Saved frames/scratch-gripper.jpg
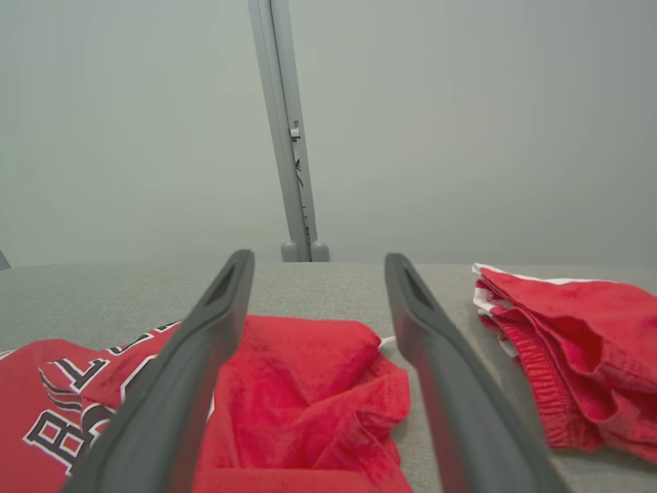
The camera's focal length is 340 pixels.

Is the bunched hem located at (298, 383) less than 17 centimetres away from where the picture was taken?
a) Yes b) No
b) No

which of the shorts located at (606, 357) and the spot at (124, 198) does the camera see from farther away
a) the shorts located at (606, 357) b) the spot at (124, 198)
b) the spot at (124, 198)

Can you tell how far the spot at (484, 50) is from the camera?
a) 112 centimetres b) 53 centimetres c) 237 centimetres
b) 53 centimetres

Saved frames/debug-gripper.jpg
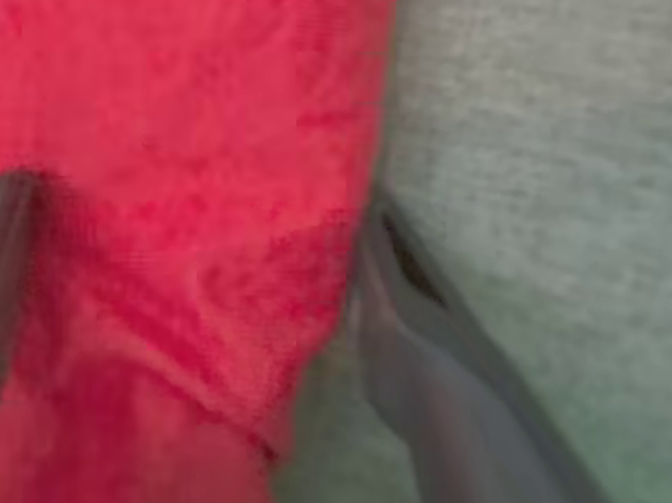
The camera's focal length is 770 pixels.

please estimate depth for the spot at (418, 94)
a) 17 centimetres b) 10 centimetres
b) 10 centimetres

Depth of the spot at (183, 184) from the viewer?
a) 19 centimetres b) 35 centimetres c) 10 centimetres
c) 10 centimetres

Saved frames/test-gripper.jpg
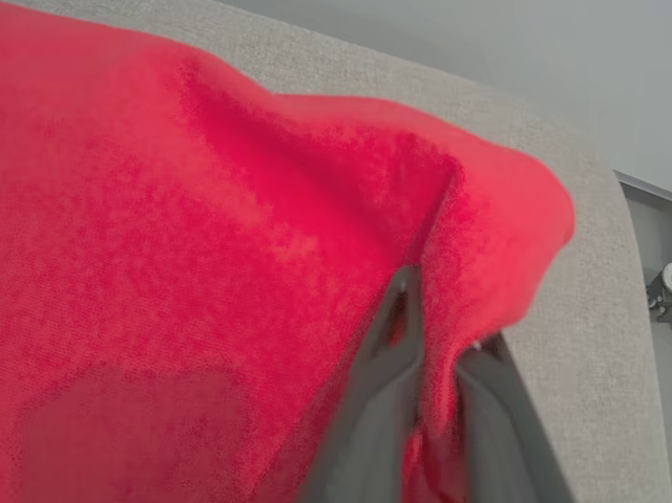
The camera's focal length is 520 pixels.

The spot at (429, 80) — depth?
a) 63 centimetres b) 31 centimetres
b) 31 centimetres

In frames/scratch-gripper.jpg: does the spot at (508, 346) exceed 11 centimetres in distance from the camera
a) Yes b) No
a) Yes

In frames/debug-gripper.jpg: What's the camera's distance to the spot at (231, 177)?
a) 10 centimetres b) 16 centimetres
a) 10 centimetres

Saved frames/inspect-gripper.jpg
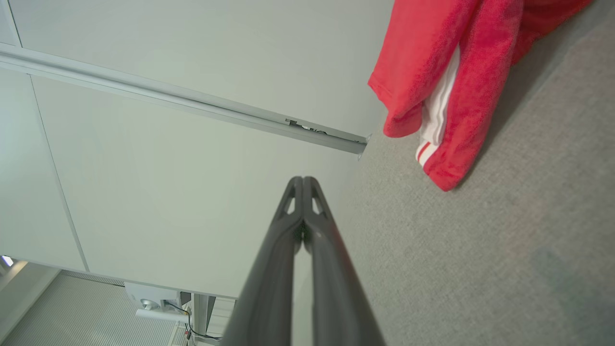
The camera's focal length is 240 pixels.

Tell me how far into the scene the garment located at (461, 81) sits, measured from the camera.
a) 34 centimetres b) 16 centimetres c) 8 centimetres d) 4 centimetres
b) 16 centimetres

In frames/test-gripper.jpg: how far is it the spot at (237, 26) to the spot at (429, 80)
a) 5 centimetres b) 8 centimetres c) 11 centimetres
c) 11 centimetres

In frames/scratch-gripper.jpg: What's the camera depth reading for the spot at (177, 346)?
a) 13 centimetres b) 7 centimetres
b) 7 centimetres

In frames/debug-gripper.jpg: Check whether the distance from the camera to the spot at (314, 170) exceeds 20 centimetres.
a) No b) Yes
a) No

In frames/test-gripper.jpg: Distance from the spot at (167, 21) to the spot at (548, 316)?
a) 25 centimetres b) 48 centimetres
a) 25 centimetres

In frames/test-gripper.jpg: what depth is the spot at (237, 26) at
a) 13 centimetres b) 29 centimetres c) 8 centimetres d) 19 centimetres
b) 29 centimetres

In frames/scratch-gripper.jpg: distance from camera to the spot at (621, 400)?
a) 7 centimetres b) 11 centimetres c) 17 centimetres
c) 17 centimetres

